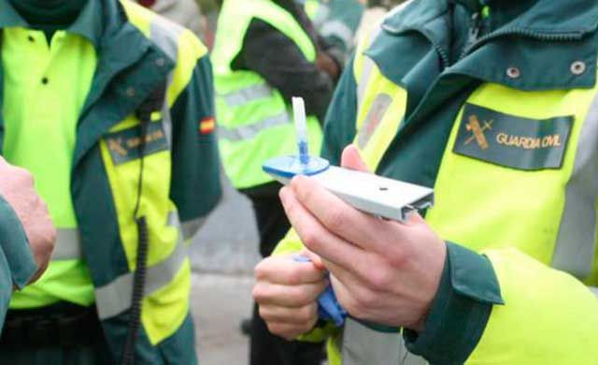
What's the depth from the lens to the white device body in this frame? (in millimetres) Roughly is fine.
1116 millimeters
